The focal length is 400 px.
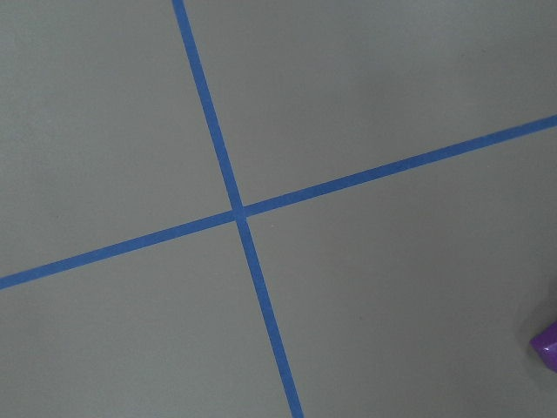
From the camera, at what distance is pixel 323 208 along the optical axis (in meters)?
0.363

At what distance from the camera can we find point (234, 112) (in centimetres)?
36.5

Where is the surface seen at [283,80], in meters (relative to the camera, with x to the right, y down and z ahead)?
(0.004, -0.118, 0.366)

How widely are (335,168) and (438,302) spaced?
0.495 feet

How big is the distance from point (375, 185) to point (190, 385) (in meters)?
0.243

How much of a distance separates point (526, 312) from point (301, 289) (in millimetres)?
202

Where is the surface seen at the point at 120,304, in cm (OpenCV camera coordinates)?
(-14.1, 8.3, 36.0)

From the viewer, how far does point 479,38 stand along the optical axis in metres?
0.369

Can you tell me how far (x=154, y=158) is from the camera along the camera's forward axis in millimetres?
363

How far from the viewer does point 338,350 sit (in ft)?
1.181

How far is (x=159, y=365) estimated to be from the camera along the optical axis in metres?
0.359

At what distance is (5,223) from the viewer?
0.361 m

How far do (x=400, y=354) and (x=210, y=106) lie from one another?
28.0 cm

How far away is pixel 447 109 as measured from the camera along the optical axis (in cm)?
36.7

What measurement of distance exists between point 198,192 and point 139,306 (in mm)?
114

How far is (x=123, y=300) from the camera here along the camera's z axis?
0.360 metres

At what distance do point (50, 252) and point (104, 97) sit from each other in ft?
0.484

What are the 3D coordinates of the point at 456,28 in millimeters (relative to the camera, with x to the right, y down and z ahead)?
(162, -167, 369)
